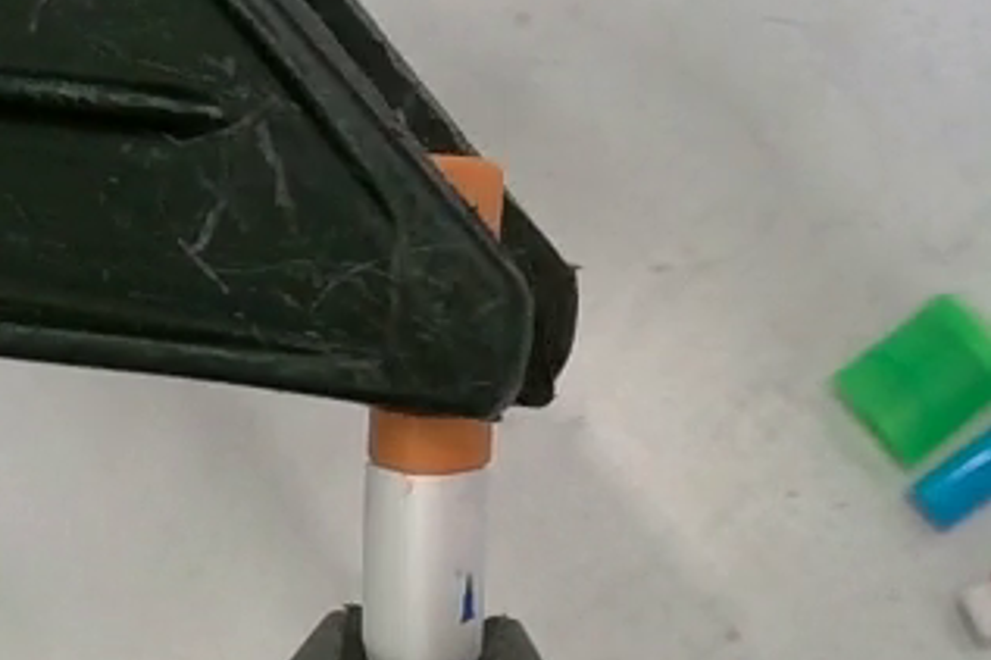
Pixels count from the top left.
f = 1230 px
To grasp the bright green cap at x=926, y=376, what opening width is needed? It measures about 1.3 inches.
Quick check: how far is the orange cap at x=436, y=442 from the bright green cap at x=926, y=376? I'd say 6.7 inches.
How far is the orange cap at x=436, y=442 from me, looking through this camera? Its depth is about 4.9 inches.
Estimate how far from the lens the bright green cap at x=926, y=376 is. The depth is 10.3 inches.
